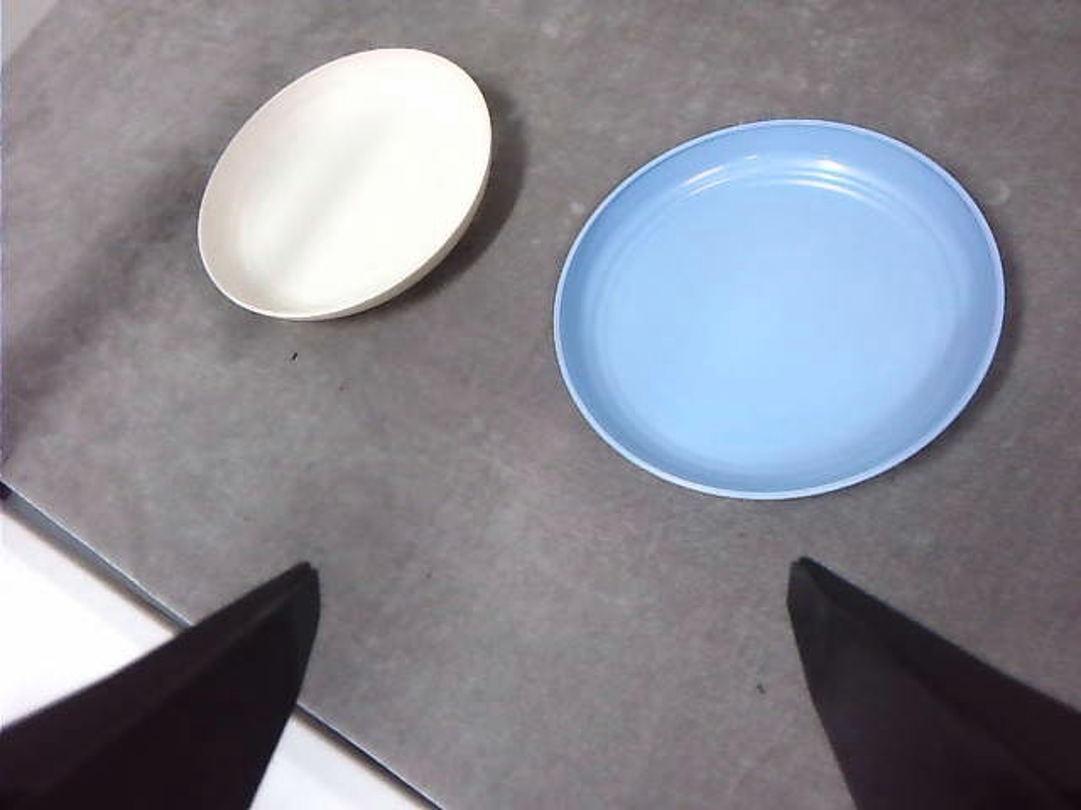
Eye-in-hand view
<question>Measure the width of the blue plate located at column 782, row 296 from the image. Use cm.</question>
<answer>19.7 cm</answer>
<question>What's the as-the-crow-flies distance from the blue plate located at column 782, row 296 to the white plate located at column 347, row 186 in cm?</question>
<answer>28.7 cm</answer>
